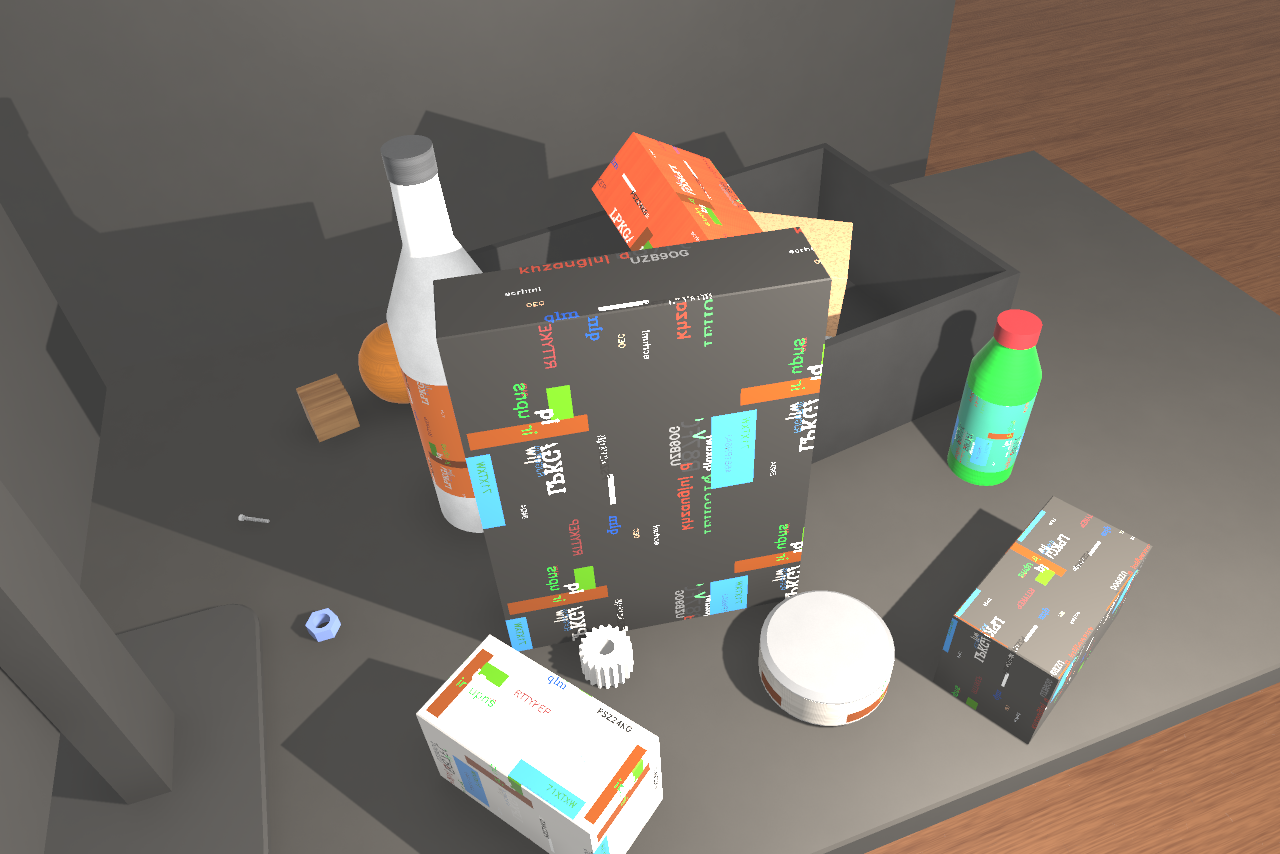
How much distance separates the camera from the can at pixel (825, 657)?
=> 59.0 centimeters
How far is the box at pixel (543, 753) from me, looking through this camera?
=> 50.8 centimeters
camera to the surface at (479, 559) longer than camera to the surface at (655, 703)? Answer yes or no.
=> yes
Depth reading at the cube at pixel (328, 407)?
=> 79.1 centimeters
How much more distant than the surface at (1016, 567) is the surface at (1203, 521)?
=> 11.5 centimeters
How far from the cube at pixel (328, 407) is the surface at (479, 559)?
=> 20.3 centimeters
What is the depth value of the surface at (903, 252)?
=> 84.8 centimeters
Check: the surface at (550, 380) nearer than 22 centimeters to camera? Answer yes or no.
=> no
